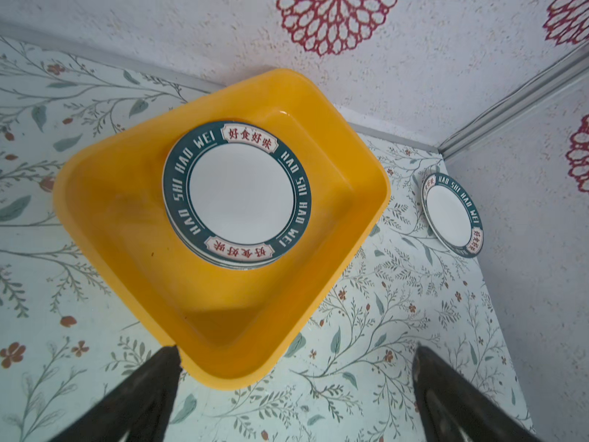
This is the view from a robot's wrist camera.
In the frame, the plate located at column 452, row 214 relative to the shallow rectangular yellow-orange plastic bin located at column 233, row 316 is on the right.
In image terms, the vertical direction the plate located at column 452, row 214 must move to reach the shallow rectangular yellow-orange plastic bin located at column 233, row 316 is down.
the plate located at column 452, row 214 is the destination; in depth from the camera, the shallow rectangular yellow-orange plastic bin located at column 233, row 316 goes farther
